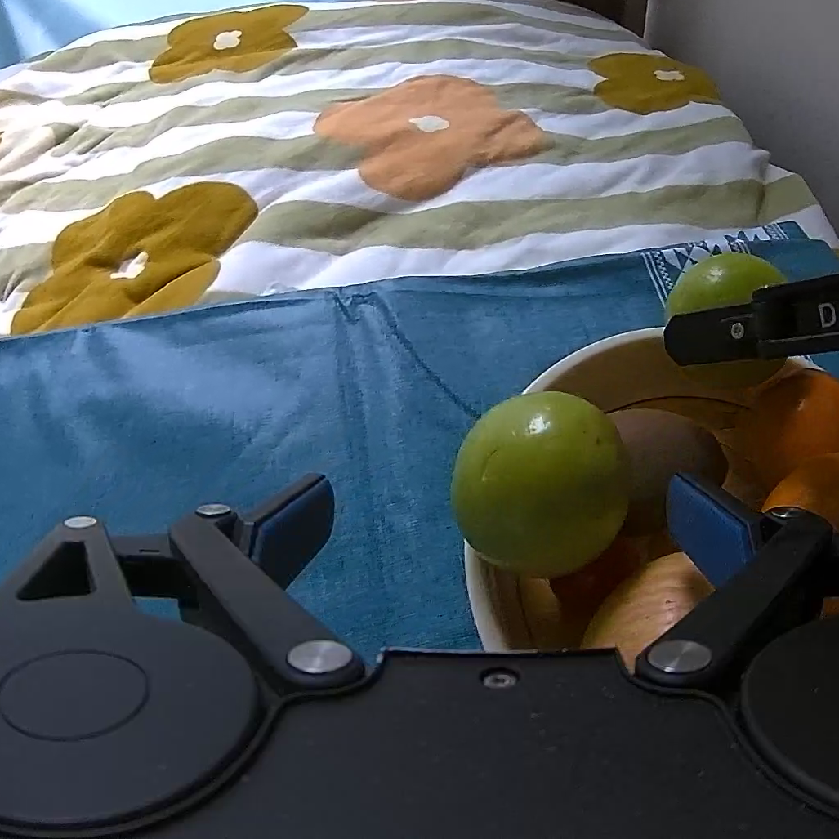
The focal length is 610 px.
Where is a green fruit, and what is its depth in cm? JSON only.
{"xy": [558, 479], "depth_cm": 15.5}
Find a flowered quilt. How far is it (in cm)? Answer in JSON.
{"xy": [140, 169], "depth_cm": 66.4}
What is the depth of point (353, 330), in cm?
28.8
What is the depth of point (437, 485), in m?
0.240
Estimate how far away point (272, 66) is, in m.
0.843
